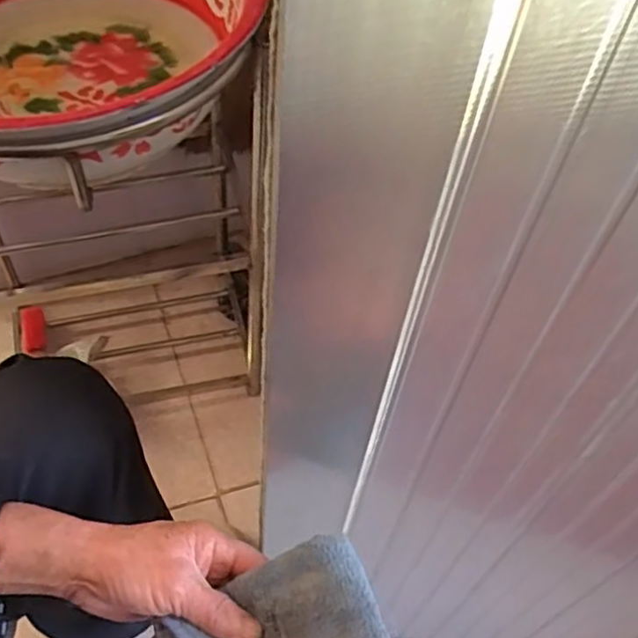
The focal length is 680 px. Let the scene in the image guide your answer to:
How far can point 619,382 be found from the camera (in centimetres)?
35.2

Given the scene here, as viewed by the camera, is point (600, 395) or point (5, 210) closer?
point (600, 395)

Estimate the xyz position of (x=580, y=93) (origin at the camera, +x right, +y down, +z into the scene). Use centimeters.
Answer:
(7.9, -6.9, 23.2)

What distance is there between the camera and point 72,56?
2.222ft

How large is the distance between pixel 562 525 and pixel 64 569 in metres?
0.337

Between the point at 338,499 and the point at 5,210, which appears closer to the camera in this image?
the point at 338,499

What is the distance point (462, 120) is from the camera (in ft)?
0.758

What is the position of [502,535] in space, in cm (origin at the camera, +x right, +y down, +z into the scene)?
(13.1, 16.0, 51.0)

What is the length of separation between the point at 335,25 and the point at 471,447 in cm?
27.3

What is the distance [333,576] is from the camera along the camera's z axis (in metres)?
0.405

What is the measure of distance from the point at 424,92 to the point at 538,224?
8.0 cm

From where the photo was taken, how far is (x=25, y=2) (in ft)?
2.416

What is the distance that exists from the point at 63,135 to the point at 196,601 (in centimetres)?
35.1

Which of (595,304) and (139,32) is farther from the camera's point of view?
(139,32)

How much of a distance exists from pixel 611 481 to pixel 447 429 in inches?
4.51

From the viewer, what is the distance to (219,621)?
40.8cm

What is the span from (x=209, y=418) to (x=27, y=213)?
1.336 ft

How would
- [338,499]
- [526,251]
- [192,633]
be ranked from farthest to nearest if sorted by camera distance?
1. [338,499]
2. [192,633]
3. [526,251]

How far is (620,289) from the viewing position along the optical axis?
0.302 meters

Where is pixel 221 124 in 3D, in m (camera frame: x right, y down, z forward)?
(-0.156, -0.297, 1.059)

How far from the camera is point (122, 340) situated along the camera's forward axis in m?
1.135

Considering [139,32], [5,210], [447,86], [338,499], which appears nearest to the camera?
[447,86]

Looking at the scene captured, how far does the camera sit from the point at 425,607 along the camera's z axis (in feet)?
2.174
